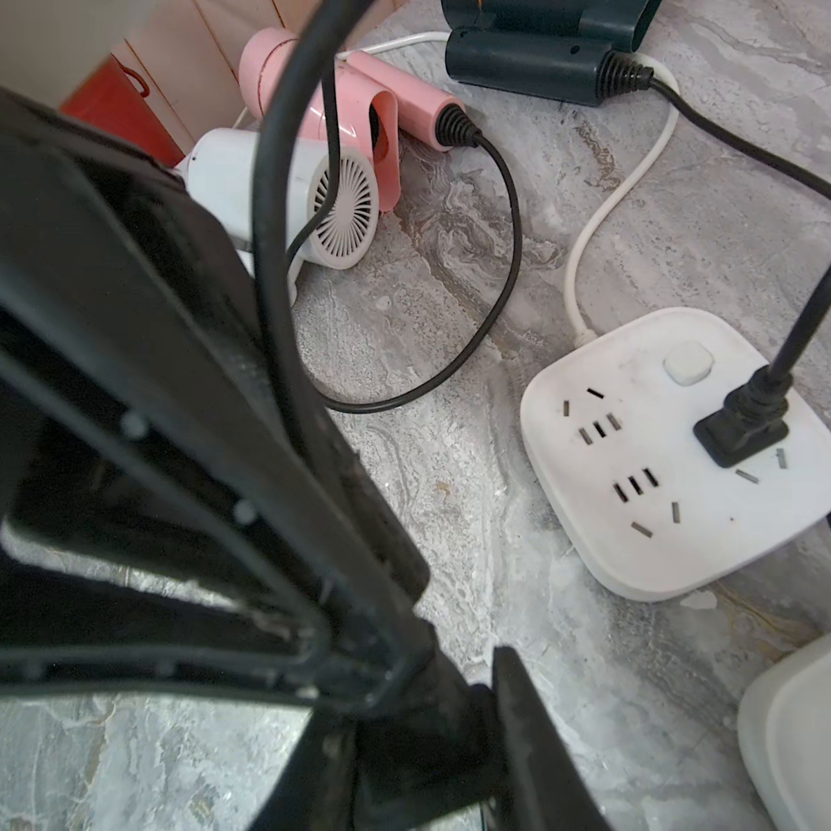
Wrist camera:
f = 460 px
### Euclidean distance, fingertips → the white square power strip located at (665, 521) (cm)? Leave out the unit.
11.2

### What's the planar correction from the current tool axis to the black plug located at (739, 431) (cm)?
10.3 to the right; 1.1 up

### I'd like the distance from the camera to the black plug located at (739, 431). (in cm) Leave out the unit.
15.8

